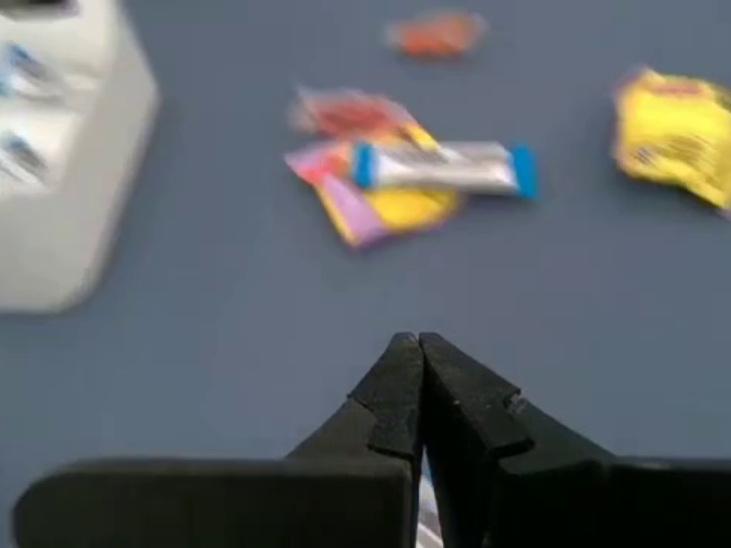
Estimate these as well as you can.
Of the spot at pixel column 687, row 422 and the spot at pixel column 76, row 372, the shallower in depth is the spot at pixel column 687, row 422.
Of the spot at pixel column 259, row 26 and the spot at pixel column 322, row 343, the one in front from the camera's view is the spot at pixel column 322, row 343.
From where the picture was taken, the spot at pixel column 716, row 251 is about 22.9 cm away.
